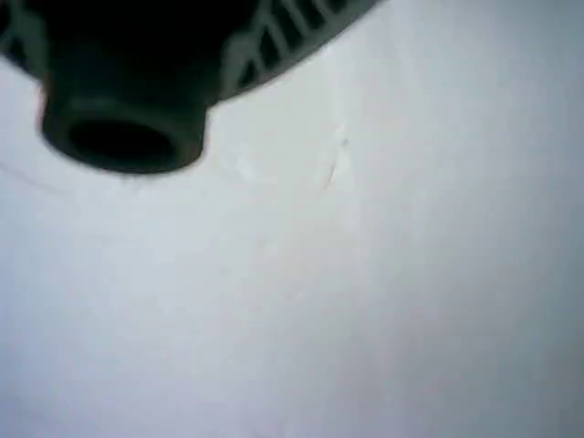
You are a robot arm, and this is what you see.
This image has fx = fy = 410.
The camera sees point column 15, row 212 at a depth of 0.163 m.
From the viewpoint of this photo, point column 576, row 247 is 0.174 m away.
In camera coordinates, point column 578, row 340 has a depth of 0.192 m.
